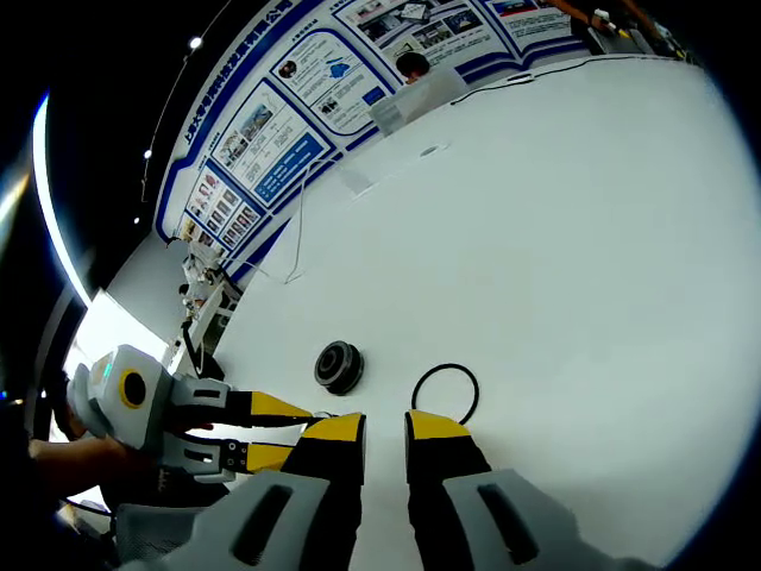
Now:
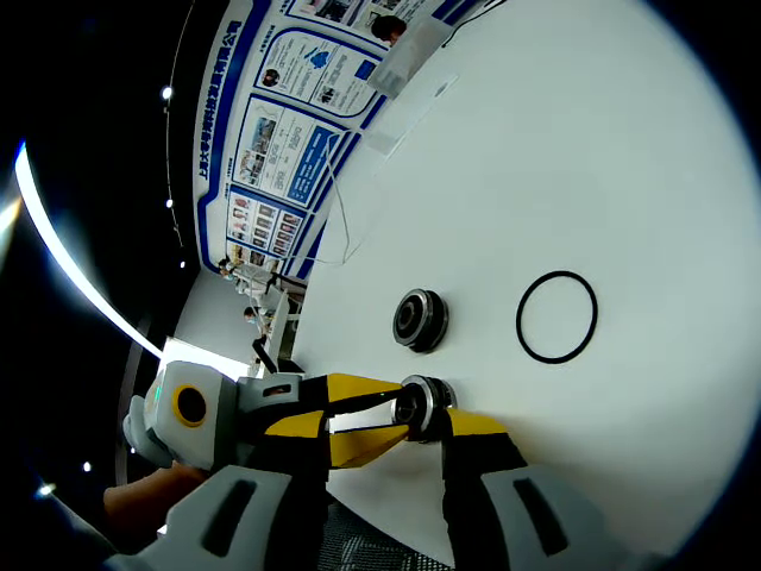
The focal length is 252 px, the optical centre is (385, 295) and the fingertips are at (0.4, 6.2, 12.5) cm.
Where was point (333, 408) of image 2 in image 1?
[252, 420]
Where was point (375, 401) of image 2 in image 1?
[286, 422]
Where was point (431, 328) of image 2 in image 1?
[346, 377]
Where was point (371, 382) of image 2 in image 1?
[287, 406]
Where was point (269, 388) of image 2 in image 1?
[200, 390]
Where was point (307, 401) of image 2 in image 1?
[231, 409]
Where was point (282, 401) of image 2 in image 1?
[210, 404]
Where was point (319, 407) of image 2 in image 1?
[241, 417]
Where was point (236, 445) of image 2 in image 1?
[162, 432]
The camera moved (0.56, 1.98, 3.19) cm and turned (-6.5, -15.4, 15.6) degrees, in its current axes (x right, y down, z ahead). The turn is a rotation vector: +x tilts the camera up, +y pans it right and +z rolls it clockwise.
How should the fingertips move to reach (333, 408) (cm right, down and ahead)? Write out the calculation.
In image 1: (252, 420)
Lens distortion: too large to triangulate
Depth ≈ 14.4 cm
Right of the camera ≈ -3.3 cm
Down from the camera ≈ 7.1 cm
From the fingertips = (right, down, depth) - fingertips = (-3.3, 7.1, 14.4) - (0.4, 6.2, 12.5) = (-3.7, 0.9, 1.9) cm
Between the fingers? no
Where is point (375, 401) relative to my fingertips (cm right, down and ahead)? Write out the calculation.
In image 1: (286, 422)
Lens distortion: too large to triangulate
Depth ≈ 14.8 cm
Right of the camera ≈ -0.7 cm
Down from the camera ≈ 6.7 cm
From the fingertips = (right, down, depth) - fingertips = (-0.7, 6.7, 14.8) - (0.4, 6.2, 12.5) = (-1.1, 0.5, 2.3) cm
Between the fingers? no
